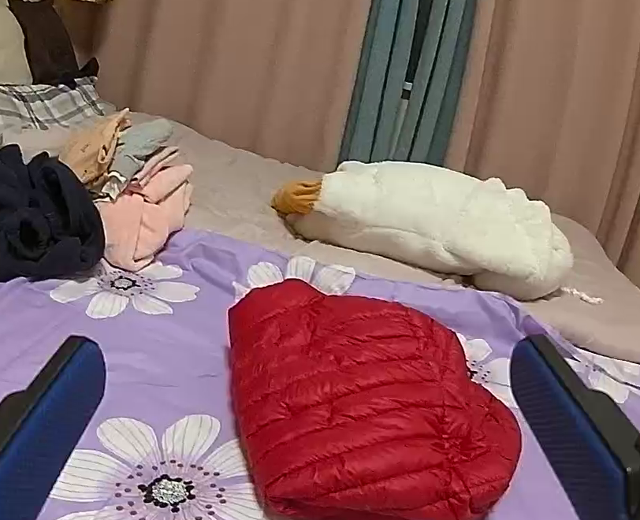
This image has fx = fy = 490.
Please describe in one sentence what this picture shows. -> The picture shows a bed with a purple floral cloth, a folded red quilted item, a white plush toy and a pile of clothes, with curtains behind and two gripper fingers in the foreground.
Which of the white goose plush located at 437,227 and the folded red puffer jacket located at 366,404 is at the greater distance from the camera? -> The white goose plush
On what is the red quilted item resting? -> The red quilted item is resting on the purple floral cloth.
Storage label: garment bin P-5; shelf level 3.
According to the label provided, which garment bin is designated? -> Garment bin P-5.
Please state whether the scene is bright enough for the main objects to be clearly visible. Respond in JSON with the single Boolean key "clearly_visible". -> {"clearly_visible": true}
